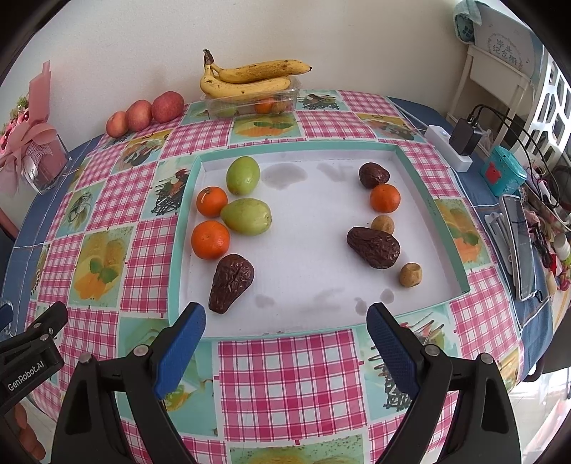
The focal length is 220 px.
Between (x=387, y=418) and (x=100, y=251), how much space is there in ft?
1.275

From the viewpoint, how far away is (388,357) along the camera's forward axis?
79 millimetres

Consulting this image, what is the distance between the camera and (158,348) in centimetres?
6.8

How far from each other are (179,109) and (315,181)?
37.2 cm

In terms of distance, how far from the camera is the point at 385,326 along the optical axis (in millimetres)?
85

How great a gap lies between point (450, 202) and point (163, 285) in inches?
15.75

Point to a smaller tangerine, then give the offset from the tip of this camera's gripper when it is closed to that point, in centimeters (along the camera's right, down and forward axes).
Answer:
(385, 198), offset (11.1, -8.8, 9.2)

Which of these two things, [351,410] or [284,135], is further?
[284,135]

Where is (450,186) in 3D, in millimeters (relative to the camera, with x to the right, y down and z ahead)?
(275, -98, 277)

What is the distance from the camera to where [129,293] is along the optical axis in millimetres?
199

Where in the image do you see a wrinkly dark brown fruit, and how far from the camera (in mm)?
[230, 282], 178 mm

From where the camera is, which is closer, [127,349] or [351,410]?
[351,410]

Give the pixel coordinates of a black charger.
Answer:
(465, 137)

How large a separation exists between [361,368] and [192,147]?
38.0 centimetres

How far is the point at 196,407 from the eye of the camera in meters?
0.144

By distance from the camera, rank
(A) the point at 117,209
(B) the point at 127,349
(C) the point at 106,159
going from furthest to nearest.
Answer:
(C) the point at 106,159 > (A) the point at 117,209 > (B) the point at 127,349

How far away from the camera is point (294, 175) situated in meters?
0.274

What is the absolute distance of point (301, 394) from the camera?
0.154 metres

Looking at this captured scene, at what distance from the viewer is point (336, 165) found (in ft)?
0.935

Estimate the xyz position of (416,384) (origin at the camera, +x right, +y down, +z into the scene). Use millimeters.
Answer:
(45, 48, 54)
